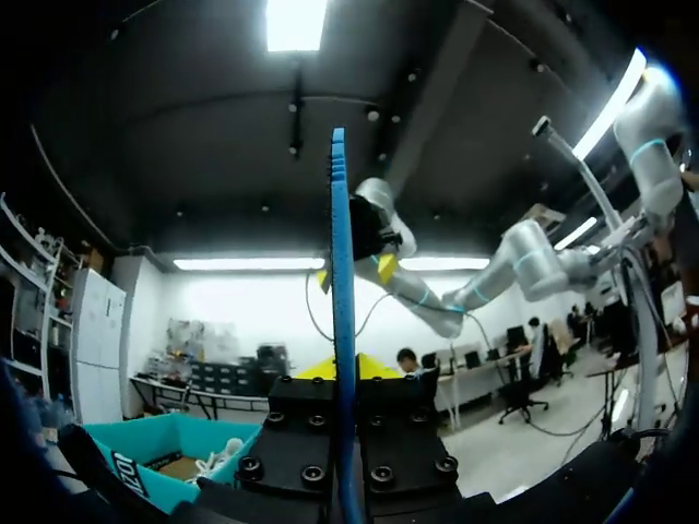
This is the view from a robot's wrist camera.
> Can you tell me whether the point at (288,394) or the point at (403,332) is closer to the camera?
The point at (288,394) is closest.
> Please give distance of the point at (249,345) from the point at (516,292). A rough figure will do.
About 17 feet.
> What's the distance from my viewpoint to the point at (224,189)? A rough figure will do.
About 9 feet.
> Depth check: is the point at (386,78) in front of the point at (249,345) from the camera's point of view?
yes
